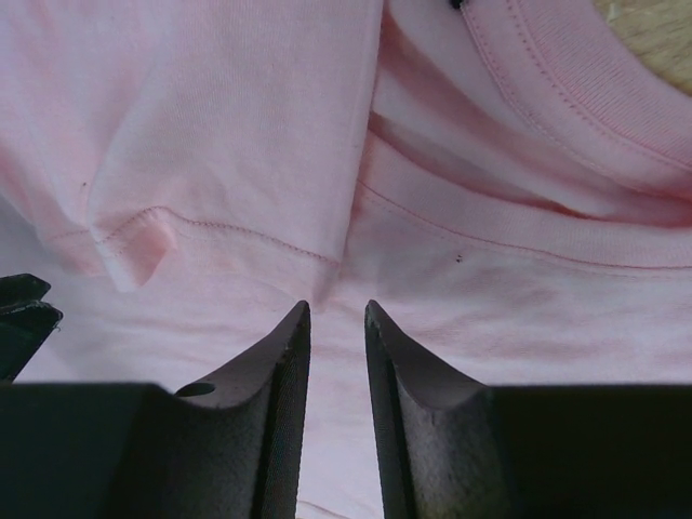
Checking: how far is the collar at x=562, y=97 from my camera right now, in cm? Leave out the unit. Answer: 10.0
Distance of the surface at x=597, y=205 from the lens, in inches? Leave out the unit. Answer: 4.3
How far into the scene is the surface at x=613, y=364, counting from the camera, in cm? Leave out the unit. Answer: 13.7
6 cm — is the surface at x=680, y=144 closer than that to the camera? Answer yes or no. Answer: No.
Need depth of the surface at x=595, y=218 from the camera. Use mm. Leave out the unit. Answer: 115
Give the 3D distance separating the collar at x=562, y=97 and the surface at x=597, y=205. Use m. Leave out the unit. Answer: 0.031
